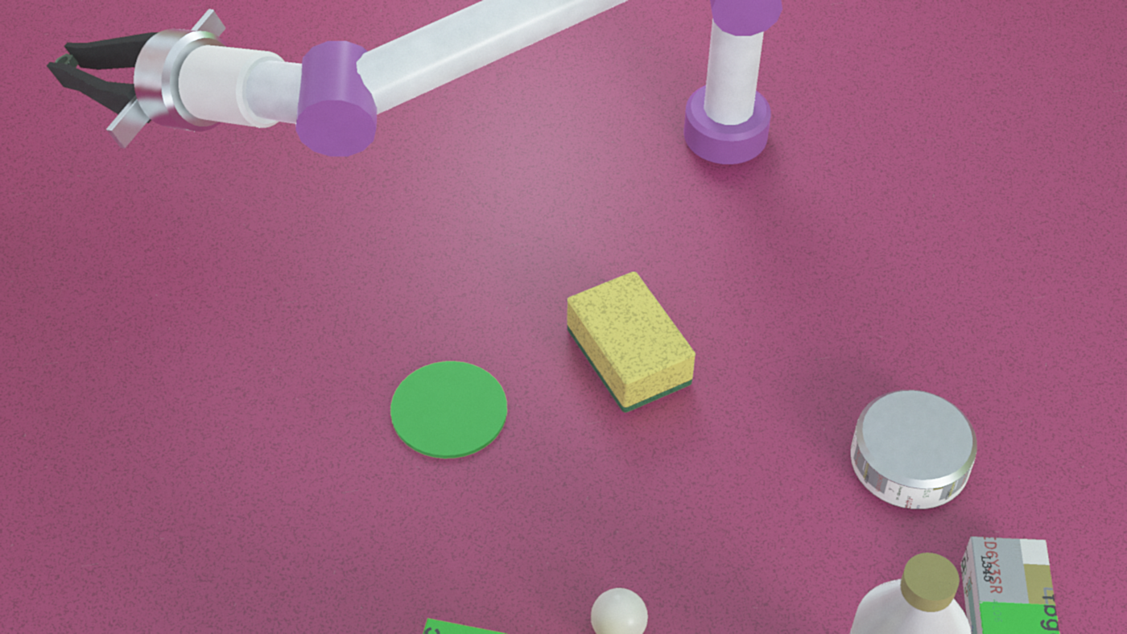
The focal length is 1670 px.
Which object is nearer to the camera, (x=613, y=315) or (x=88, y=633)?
(x=88, y=633)

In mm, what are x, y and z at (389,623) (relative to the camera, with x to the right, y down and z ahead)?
(-117, 206, 1118)

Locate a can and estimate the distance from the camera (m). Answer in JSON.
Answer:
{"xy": [913, 449], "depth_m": 1.168}

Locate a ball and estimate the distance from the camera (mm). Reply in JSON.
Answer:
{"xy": [619, 613], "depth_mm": 1084}

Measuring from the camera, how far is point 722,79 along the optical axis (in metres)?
1.334

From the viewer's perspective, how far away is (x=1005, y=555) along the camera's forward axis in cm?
111.2

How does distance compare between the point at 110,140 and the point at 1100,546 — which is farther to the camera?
the point at 110,140

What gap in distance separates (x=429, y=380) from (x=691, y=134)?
31.9 cm

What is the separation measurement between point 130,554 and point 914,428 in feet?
1.816

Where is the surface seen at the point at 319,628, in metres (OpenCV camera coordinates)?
(-0.163, 0.209, 1.115)

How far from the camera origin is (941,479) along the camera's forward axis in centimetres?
115.3

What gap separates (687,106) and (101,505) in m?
0.569

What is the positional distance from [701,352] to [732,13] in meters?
0.259

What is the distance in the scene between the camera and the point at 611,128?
4.646 feet

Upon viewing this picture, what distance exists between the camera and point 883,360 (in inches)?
49.67

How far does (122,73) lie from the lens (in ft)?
4.772

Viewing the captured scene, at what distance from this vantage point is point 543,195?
136.7 cm

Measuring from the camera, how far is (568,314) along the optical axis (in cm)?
125.9

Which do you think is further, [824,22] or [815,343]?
[824,22]
